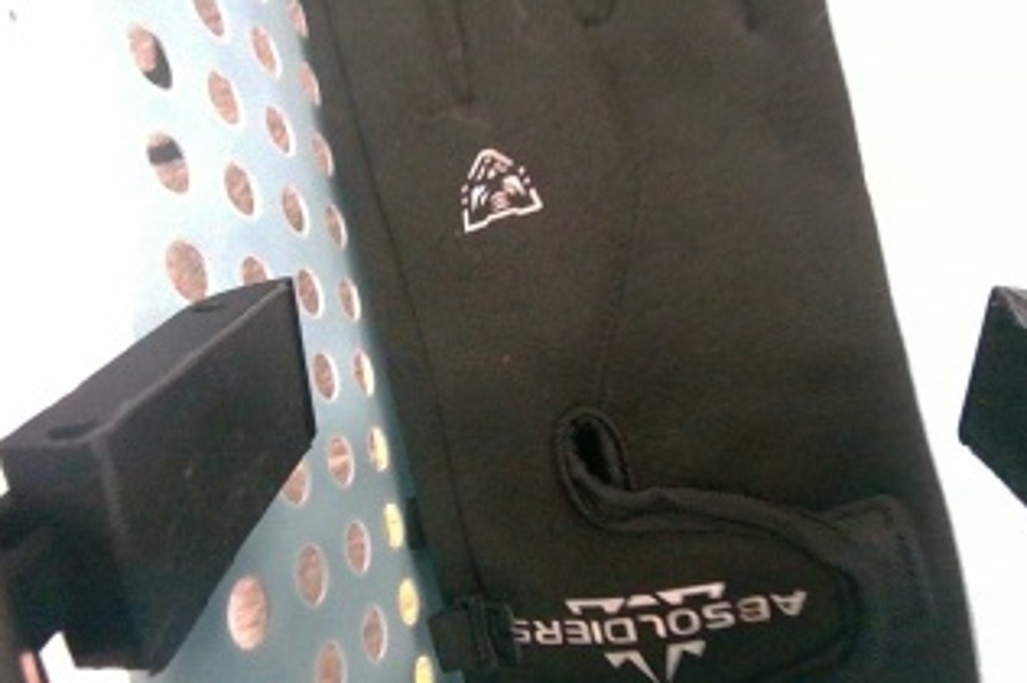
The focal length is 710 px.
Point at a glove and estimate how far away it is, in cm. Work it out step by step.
Pixel: (589, 112)
Edge pixels: (392, 379), (882, 278)
Span in the image = sqrt((882 - 392)^2 + (379 - 278)^2) = 500 px
Physical span: about 8.9 cm
Distance = focal length * physical span / span in the image = 710 * 8.9 / 500 = 12.6 cm
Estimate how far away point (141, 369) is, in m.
0.06
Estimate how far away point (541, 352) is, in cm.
12.2
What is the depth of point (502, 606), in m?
0.12
